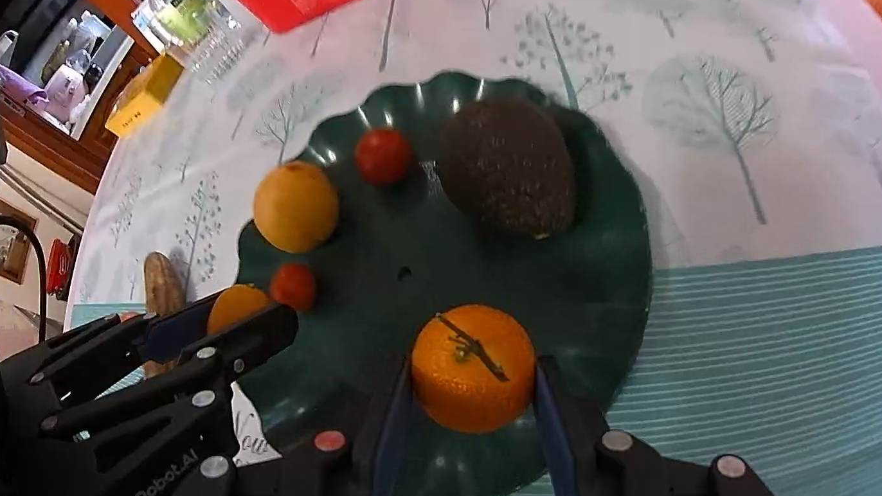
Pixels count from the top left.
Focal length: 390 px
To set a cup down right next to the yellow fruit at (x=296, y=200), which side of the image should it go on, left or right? Left.
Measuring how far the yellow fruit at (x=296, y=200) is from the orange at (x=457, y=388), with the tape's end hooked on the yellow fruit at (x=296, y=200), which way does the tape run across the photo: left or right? Right.
